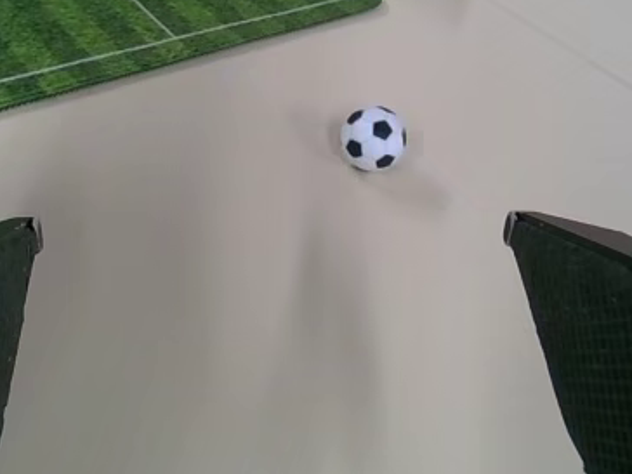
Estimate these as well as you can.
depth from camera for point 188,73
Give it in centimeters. 25.9
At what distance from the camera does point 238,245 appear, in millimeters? 204
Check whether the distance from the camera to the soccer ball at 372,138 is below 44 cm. yes
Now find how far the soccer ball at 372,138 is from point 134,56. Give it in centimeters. 9.7
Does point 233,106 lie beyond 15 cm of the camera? yes
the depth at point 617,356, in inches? 3.1
